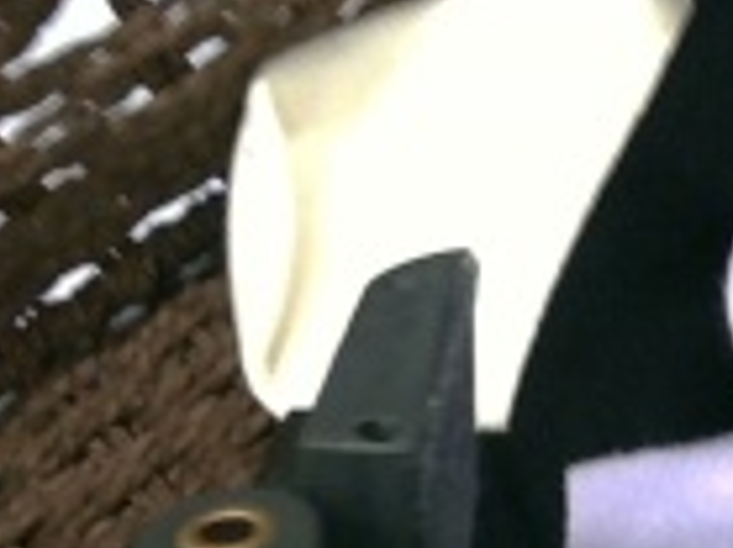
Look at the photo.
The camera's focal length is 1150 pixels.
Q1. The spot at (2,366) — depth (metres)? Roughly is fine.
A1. 0.21 m

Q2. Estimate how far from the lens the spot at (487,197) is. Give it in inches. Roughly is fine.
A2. 7 in

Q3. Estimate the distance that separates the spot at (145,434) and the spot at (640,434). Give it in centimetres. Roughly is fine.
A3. 9 cm

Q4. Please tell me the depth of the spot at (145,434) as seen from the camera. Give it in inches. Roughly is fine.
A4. 8 in

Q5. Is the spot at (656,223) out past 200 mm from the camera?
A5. No

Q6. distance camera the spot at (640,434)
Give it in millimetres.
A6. 158 mm

